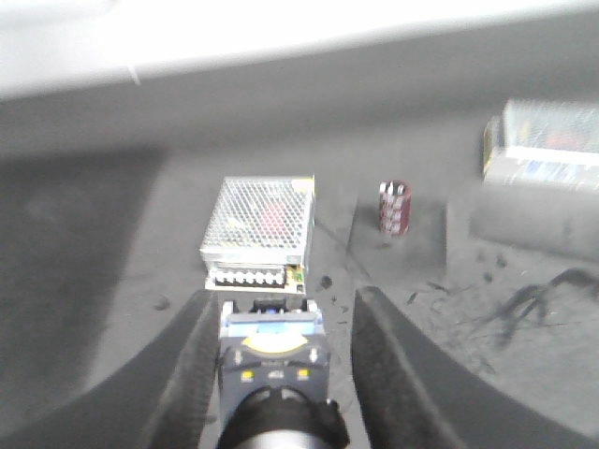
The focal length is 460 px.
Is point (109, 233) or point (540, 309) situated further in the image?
point (109, 233)

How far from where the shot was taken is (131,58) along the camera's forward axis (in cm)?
81.3

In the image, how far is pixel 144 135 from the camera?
0.682 m

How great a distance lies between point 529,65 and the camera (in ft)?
2.362

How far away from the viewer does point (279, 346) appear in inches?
4.55

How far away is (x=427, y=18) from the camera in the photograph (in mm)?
831

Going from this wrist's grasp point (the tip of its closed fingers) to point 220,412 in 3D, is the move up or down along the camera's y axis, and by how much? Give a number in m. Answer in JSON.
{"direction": "down", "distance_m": 0.019}

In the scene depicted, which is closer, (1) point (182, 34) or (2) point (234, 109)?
(2) point (234, 109)

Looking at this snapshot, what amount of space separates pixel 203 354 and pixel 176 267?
1.286 feet

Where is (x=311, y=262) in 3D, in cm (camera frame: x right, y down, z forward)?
(2.3, 5.7, 45.9)

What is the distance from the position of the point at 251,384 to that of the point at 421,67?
72.6 cm

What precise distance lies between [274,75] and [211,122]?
162 mm

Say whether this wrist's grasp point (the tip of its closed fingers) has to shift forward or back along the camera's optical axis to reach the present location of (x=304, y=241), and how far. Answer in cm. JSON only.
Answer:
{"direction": "forward", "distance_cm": 30.7}

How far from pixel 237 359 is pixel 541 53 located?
0.804m

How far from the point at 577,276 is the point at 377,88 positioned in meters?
0.404

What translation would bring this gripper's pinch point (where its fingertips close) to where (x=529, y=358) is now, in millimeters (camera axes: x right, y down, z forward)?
(185, 88, 240)

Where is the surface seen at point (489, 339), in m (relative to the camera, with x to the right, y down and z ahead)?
(0.163, 0.108, 0.376)

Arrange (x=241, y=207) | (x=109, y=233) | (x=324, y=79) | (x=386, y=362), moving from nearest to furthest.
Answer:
(x=386, y=362) → (x=241, y=207) → (x=109, y=233) → (x=324, y=79)

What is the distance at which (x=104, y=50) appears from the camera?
0.799 metres

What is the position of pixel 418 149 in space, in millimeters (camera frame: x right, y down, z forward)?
(164, -70, 583)

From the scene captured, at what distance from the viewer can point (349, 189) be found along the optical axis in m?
0.539

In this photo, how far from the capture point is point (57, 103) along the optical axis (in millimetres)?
789

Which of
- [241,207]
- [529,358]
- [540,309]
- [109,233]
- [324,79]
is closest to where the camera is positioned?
[529,358]

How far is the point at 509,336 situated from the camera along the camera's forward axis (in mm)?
376

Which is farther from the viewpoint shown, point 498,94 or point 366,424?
point 498,94

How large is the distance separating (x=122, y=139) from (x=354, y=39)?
446 mm

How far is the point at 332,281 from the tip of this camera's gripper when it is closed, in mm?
323
